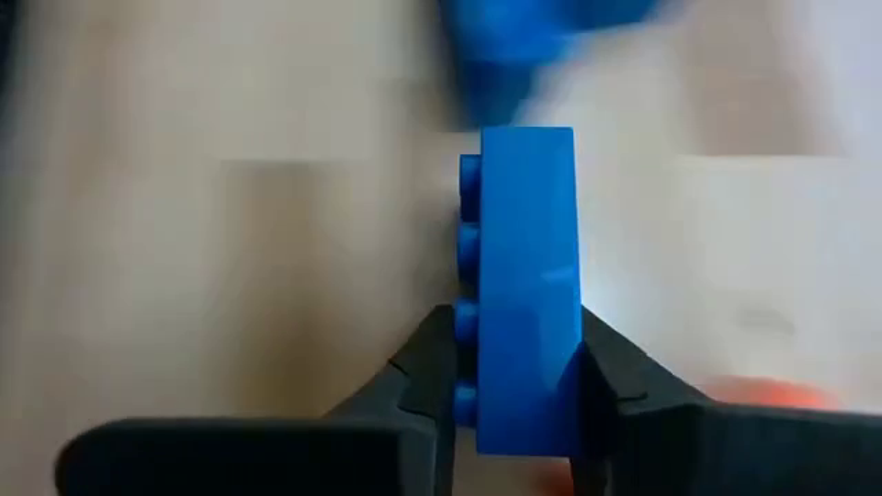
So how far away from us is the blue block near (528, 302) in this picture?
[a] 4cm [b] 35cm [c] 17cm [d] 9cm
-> [d]
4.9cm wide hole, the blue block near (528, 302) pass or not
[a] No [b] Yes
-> [b]
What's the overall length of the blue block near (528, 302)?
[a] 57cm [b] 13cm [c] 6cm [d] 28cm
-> [c]
